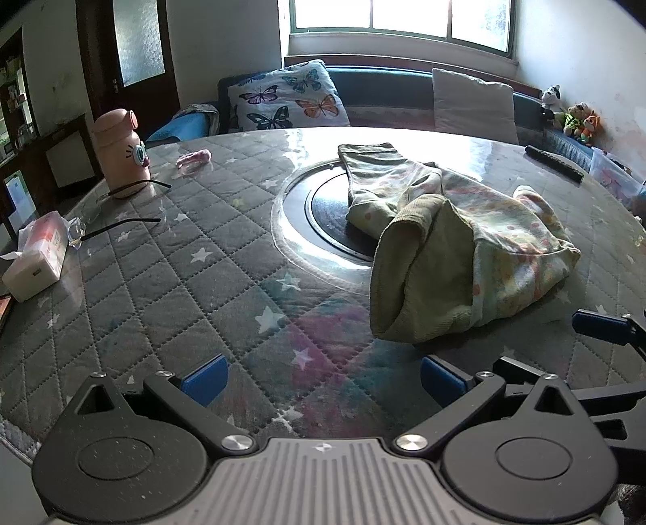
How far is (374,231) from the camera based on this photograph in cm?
29.2

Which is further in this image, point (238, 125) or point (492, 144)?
point (238, 125)

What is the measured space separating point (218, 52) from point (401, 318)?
214.4 cm

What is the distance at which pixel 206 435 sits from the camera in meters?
0.06

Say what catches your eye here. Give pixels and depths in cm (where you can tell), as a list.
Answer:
- pink cartoon-eyed bottle [121, 154]: 36.9 cm
- tissue pack [38, 255]
- grey quilted star-pattern cover [170, 275]: 27.4 cm

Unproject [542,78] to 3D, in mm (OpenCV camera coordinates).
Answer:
(1785, -1693, 1527)

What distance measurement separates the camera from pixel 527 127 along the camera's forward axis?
1.54m

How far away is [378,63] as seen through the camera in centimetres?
168.6

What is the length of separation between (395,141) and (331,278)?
40.3cm

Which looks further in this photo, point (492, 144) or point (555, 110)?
point (555, 110)

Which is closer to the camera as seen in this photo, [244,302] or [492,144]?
[244,302]

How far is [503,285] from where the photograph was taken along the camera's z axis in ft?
0.73

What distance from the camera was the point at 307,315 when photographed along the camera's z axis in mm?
237

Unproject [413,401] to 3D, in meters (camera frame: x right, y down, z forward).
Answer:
(0.058, 0.078, 0.183)

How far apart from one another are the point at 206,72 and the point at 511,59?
8.592 ft

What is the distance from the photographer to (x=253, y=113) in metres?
1.39

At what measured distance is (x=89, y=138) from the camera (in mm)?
1743

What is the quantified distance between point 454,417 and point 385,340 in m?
0.15
